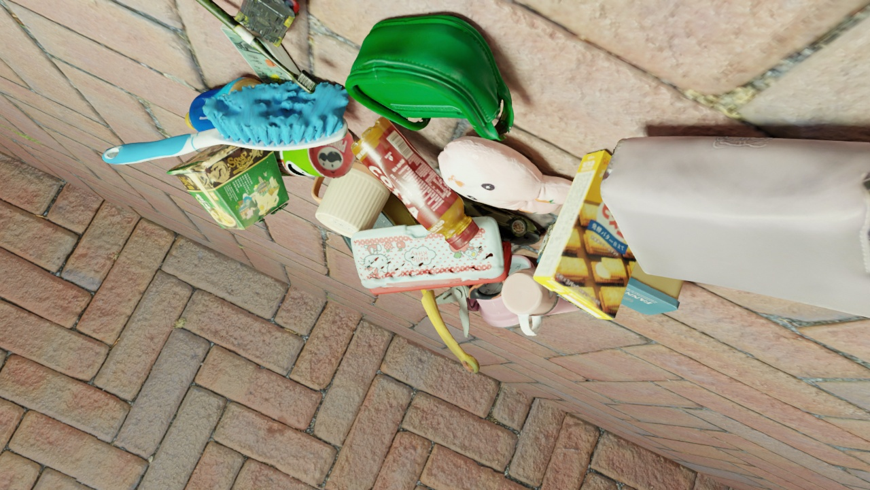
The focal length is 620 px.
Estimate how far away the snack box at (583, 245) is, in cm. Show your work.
Edge pixels: (610, 153), (547, 289)
True span across the line of sight ≈ 14.3 cm
Apparent span = sqrt((610 - 547)^2 + (289 - 153)^2) = 150 px
Depth = focal length * true span / apparent span = 620 * 14.3 / 150 = 59.1 cm
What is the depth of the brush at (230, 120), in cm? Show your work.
Edge pixels: (103, 152), (346, 130)
True span across the line of sight ≈ 28.6 cm
Apparent span = sqrt((346 - 103)^2 + (152 - 130)^2) = 244 px
Depth = focal length * true span / apparent span = 620 * 28.6 / 244 = 72.7 cm
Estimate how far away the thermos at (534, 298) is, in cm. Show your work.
Edge pixels: (504, 281), (538, 330)
True span across the line of sight ≈ 8.2 cm
Apparent span = sqrt((538 - 504)^2 + (330 - 281)^2) = 60 px
Depth = focal length * true span / apparent span = 620 * 8.2 / 60 = 84.7 cm
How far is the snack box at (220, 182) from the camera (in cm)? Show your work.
Edge pixels: (195, 199), (274, 153)
True span across the line of sight ≈ 12.3 cm
Apparent span = sqrt((274 - 195)^2 + (199 - 153)^2) = 91 px
Depth = focal length * true span / apparent span = 620 * 12.3 / 91 = 83.8 cm
